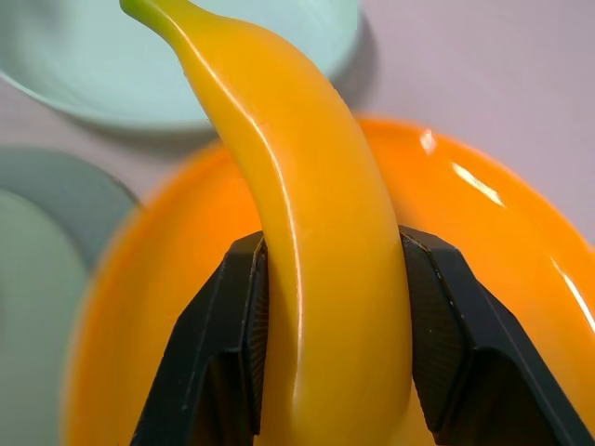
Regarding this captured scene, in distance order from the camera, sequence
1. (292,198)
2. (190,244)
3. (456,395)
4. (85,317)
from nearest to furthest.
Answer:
(456,395) < (292,198) < (85,317) < (190,244)

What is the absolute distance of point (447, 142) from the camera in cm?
16.8

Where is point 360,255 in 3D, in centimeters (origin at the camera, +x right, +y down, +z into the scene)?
(1.5, 0.7, 8.0)

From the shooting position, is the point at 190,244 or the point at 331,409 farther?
the point at 190,244

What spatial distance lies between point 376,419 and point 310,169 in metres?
0.055

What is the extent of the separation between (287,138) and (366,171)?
0.022 metres

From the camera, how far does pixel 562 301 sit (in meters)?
0.147

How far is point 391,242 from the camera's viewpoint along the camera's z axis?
86mm

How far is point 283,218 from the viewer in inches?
3.31

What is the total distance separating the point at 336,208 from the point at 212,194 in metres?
0.071

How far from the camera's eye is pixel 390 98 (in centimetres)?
20.1

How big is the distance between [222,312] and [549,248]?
14.9cm

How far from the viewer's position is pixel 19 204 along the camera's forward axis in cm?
14.4

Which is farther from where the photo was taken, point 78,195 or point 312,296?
point 78,195

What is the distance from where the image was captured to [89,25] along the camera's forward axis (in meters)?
0.198

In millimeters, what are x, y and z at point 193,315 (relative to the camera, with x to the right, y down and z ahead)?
(-18, 17, 66)

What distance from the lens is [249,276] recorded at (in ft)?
0.245

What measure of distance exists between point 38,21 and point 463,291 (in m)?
0.239

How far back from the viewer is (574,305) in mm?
145

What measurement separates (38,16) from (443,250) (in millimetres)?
235

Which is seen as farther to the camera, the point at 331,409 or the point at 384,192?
the point at 384,192

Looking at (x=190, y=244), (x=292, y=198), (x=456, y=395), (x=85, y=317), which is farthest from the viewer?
(x=190, y=244)

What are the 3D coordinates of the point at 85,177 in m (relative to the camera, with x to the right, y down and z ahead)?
(-0.088, -0.019, 0.154)
